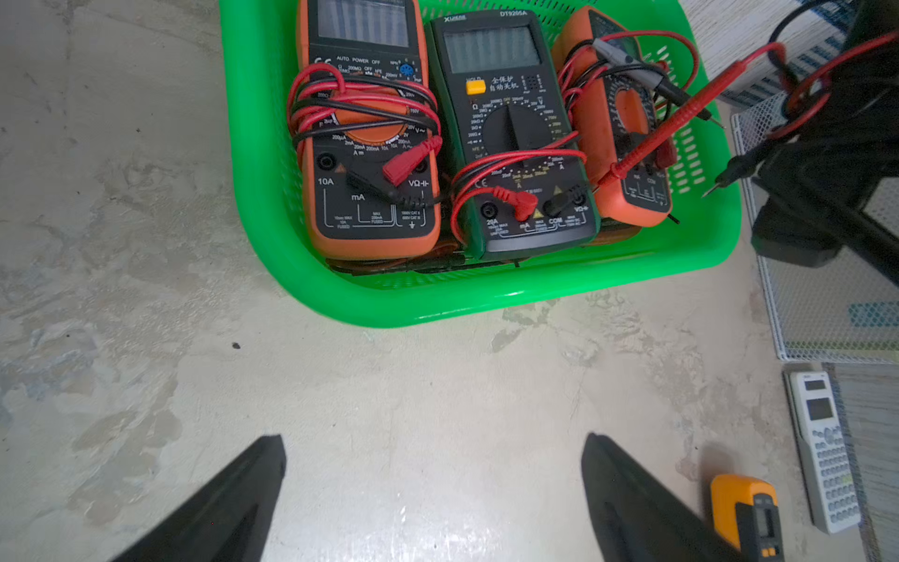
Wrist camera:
Camera's-eye view: which sideways move, left or right, would risk hitting the orange meter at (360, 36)? -> left
Reading the scene left to right like a line of text, which comes first, the yellow multimeter at (744, 498) or the black multimeter at (488, 53)? -> the black multimeter
In standard image pixel coordinates, would the check x(the black multimeter at (488, 53)) > x(the yellow multimeter at (744, 498)) pass? -> no
If a printer prints this photo starting from its bottom edge, which of the yellow multimeter at (744, 498) or the orange meter gets printed first? -> the yellow multimeter
If someone viewed this photo upside down, would the orange meter look lower than the yellow multimeter at (744, 498) to them? -> yes
